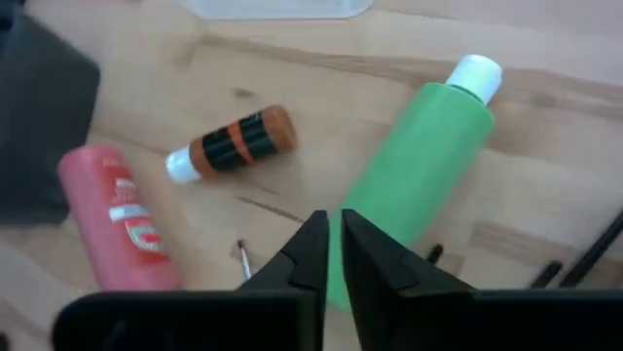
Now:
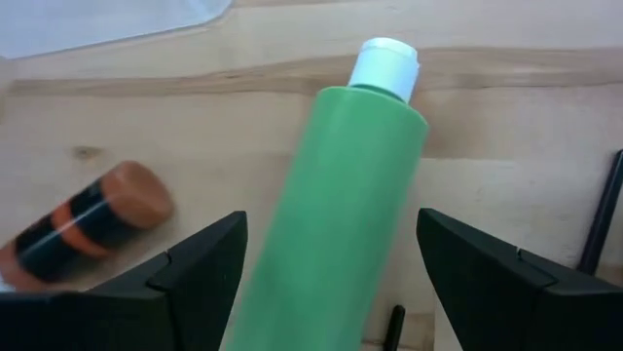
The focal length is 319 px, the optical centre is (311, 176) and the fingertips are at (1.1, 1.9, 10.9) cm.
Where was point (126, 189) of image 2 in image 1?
[278, 122]
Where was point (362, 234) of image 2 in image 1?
[429, 181]
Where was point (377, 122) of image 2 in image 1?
[459, 112]
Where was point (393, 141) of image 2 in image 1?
[467, 127]
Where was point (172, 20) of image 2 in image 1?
[324, 11]
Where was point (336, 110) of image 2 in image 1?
[432, 99]
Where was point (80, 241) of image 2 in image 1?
[243, 149]
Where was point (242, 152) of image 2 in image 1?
[353, 116]
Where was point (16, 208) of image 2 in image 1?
[193, 120]
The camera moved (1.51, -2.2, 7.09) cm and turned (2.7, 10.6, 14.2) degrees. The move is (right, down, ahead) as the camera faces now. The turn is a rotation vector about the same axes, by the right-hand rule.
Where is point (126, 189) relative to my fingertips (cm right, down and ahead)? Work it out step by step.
In image 1: (278, 122)
Lens distortion: small
Without the rotation = (278, 122) rotated by (-2.7, -10.6, -14.2) degrees = (206, 153)
Disparity in x = 206 − 126 = 80 px
Pixels from centre = 206 − 311 = -105 px
Depth = (focal length × move right − pixels from centre × move ahead) ÷ disparity = (319 × 1.51 − (-105) × 7.09) ÷ 80 = (481.69 − (-744.45)) ÷ 80 = 1226.14 ÷ 80 = 15.3 cm
Right of the camera ≈ -9.0 cm
Down from the camera ≈ 0.6 cm
Offset = (right, down, depth) − fingertips = (-9.0, 0.6, 15.3) − (1.1, 1.9, 10.9) = (-10.1, -1.3, 4.4) cm
Would closing now pinch that exact spot? no
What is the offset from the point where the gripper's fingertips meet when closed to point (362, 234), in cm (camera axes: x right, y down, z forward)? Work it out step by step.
In image 1: (429, 181)
Lens distortion: small
Without the rotation = (429, 181) rotated by (-2.7, -10.6, -14.2) degrees = (366, 175)
Disparity in y = 175 − 234 = -59 px
Pixels from centre = 175 − 176 = -1 px
Depth = (focal length × move down − pixels from centre × move ahead) ÷ disparity = (319 × (-2.2) − (-1) × 7.09) ÷ (-59) = (-701.8 − (-7.09)) ÷ (-59) = -694.71 ÷ (-59) = 11.8 cm
Right of the camera = (x − centre x) × depth ÷ focal length = (362 − 311) × 11.8 ÷ 319 = 1.9 cm
Down from the camera = (y − centre y) × depth ÷ focal length = (234 − 176) × 11.8 ÷ 319 = 2.1 cm
Offset = (right, down, depth) − fingertips = (1.9, 2.1, 11.8) − (1.1, 1.9, 10.9) = (0.8, 0.2, 0.9) cm
Would closing now pinch that exact spot? maybe
